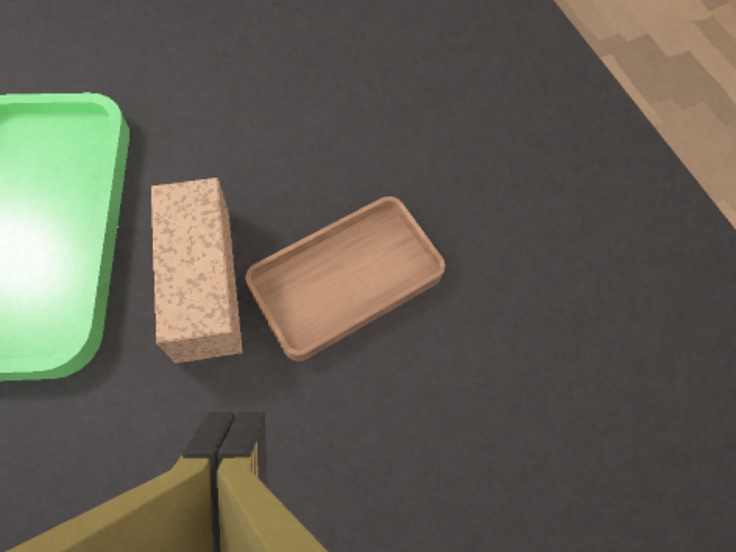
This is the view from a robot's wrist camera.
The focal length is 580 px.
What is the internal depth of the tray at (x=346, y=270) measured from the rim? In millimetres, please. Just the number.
8
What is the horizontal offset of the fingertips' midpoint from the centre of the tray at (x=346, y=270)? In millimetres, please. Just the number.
101
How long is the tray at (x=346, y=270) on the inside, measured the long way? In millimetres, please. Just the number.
84
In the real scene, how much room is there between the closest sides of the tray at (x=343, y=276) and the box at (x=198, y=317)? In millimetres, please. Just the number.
6
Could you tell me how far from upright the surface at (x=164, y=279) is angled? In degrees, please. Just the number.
89
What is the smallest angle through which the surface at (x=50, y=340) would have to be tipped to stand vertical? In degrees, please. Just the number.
90
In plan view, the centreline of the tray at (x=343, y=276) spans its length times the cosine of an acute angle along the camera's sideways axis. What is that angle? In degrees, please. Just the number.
32
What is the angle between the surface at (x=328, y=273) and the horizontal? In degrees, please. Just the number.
0
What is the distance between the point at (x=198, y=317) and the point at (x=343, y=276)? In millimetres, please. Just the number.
77
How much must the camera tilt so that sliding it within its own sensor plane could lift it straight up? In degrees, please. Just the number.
67
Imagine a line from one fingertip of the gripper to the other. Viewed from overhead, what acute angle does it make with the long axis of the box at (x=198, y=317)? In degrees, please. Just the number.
80
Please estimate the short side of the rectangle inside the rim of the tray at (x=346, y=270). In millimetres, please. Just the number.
46
